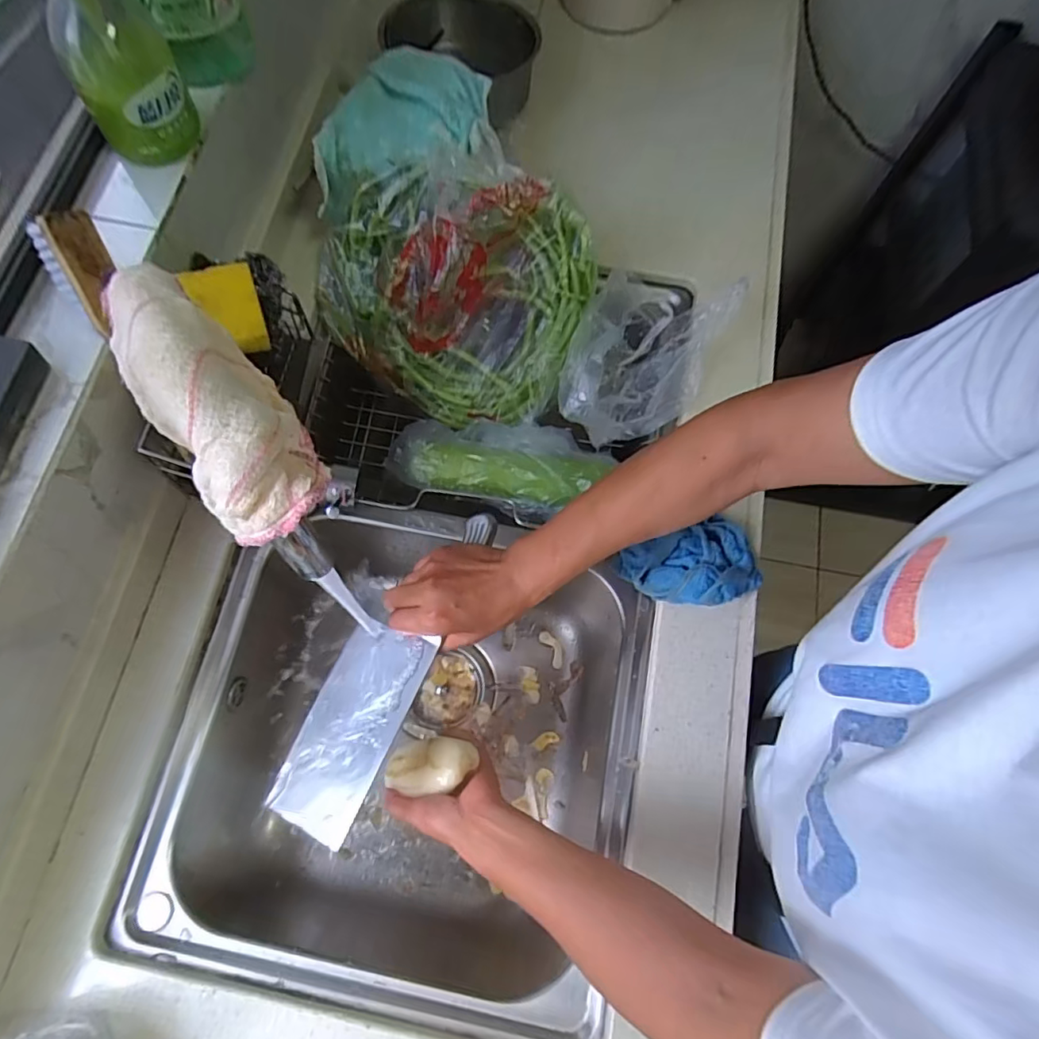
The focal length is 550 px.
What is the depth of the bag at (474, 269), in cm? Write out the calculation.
Edge pixels: (317, 278), (598, 278)
Actual size ≈ 31.2 cm
Apparent size = 598 - 317 = 281 px
Distance = focal length * actual size / apparent size = 550 * 31.2 / 281 = 61.1 cm
